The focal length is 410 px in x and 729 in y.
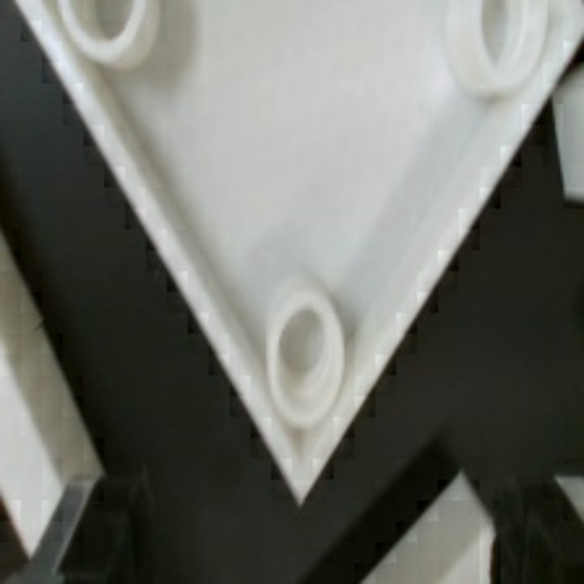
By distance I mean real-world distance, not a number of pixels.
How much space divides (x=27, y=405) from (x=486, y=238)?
0.211 meters

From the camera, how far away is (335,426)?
0.177 metres

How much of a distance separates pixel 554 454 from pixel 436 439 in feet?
0.224

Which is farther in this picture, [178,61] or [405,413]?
[405,413]

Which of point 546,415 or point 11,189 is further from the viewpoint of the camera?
point 546,415

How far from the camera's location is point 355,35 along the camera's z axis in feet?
0.617

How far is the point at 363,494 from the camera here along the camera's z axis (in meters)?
0.214

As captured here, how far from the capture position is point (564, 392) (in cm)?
22.1

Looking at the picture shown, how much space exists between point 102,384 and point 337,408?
0.110m

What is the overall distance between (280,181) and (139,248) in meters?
0.067

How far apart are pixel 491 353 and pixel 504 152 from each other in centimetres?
6.7

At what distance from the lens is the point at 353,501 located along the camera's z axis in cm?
21.4

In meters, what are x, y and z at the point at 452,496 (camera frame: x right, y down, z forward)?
(0.080, 0.060, 0.212)

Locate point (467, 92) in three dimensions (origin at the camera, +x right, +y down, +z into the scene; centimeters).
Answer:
(8.0, -5.1, 19.3)

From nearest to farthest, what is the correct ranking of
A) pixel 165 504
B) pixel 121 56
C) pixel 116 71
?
pixel 121 56 < pixel 116 71 < pixel 165 504

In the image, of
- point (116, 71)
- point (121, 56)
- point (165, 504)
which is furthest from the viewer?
point (165, 504)

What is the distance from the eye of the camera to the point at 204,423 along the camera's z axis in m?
0.200

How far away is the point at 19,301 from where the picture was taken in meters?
0.179

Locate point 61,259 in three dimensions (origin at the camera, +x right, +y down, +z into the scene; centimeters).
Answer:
(-10.5, -0.7, 18.6)

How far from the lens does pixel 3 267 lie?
177 millimetres

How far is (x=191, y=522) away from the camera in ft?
0.674

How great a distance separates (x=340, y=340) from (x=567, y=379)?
0.134 metres
